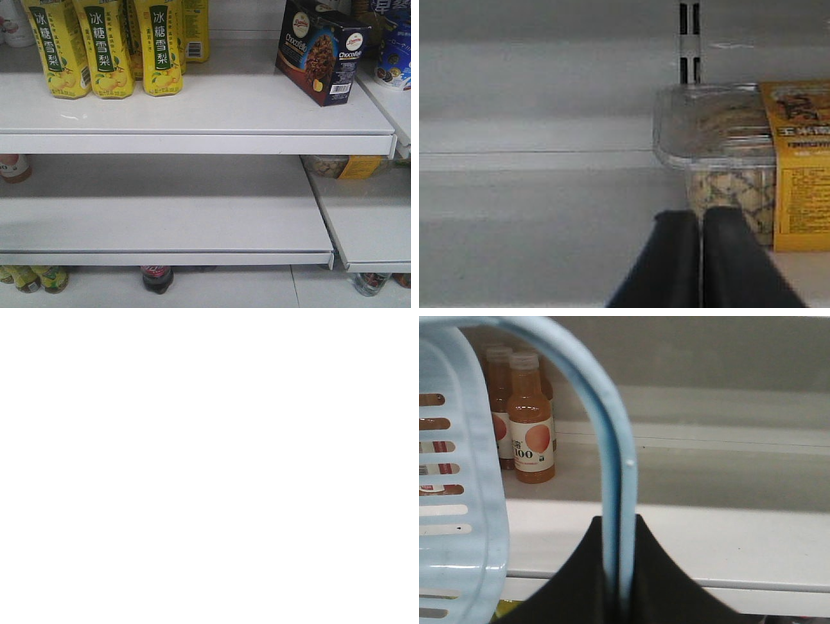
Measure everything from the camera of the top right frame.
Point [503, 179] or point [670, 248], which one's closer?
point [670, 248]

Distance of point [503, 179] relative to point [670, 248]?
59.3 cm

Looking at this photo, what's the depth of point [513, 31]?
64.0 cm

